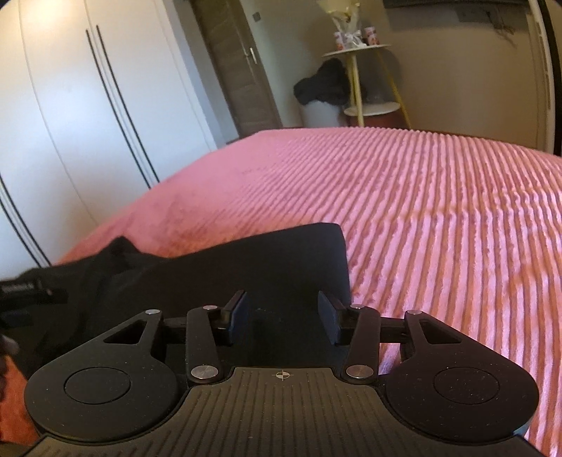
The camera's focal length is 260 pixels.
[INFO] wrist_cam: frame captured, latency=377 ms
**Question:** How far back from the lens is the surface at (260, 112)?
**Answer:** 2792 mm

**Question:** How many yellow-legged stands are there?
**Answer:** There is one yellow-legged stand.

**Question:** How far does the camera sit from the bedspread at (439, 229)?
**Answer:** 214 mm

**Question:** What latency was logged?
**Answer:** 377 ms

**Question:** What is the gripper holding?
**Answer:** Nothing that can be clearly seen

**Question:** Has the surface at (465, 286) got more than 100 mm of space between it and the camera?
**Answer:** yep

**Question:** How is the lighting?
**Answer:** The room is evenly lit with soft light.

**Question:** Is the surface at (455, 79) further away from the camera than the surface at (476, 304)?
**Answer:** yep

